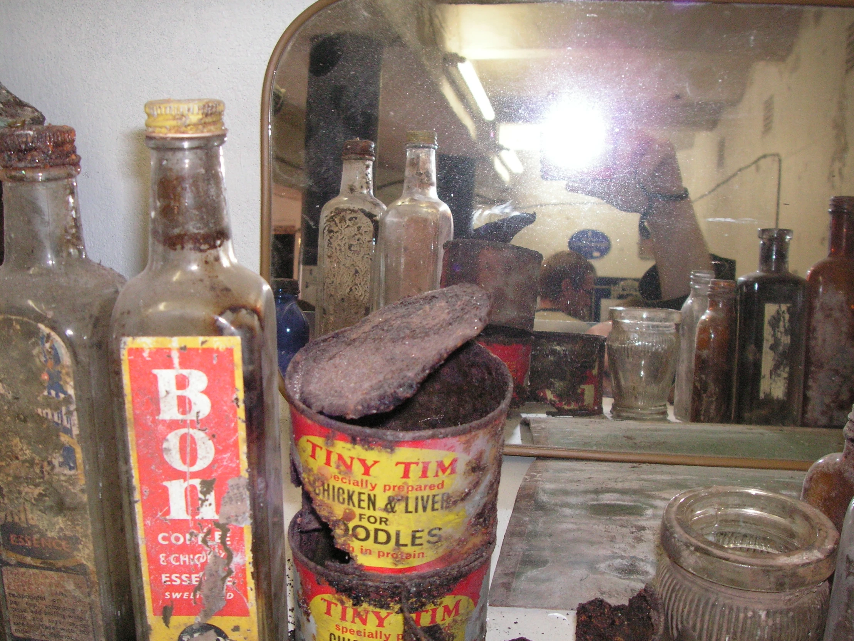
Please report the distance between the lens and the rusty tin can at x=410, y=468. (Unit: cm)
26.0 centimetres.

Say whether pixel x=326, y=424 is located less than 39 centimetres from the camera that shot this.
Yes.

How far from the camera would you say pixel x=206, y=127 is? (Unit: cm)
26.2 centimetres.

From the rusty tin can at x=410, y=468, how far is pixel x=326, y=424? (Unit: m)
0.032 metres.

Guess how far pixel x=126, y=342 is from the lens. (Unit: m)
0.271 metres.

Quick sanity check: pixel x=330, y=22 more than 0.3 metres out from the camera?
Yes.

